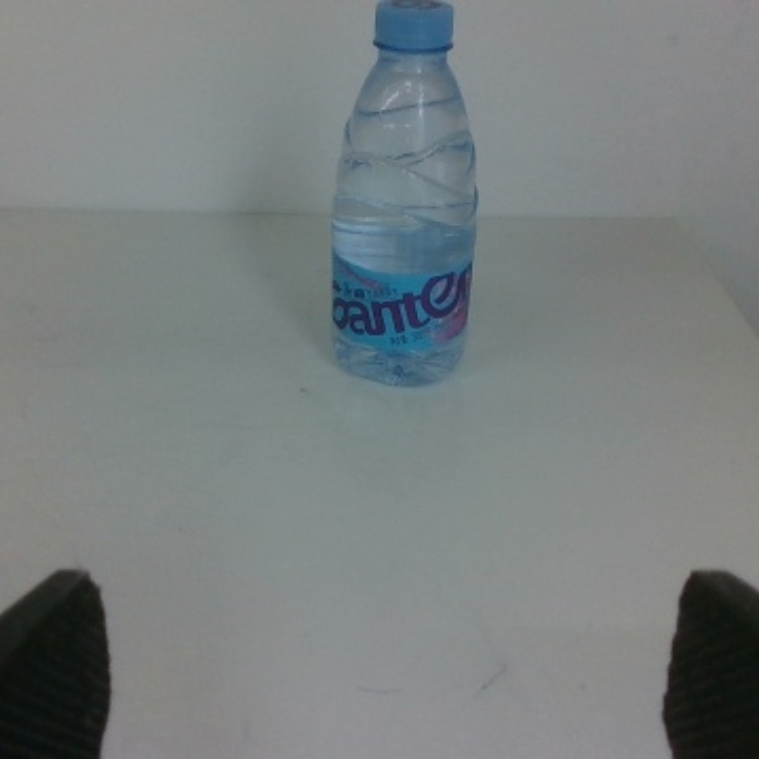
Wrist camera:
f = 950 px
How far do I need to slide sideways to line up with the bottle? I need it in centimetres.
=> Right: 1.9 centimetres.
Camera-to-bottle range? I need it in centimetres.
=> 40.8 centimetres.
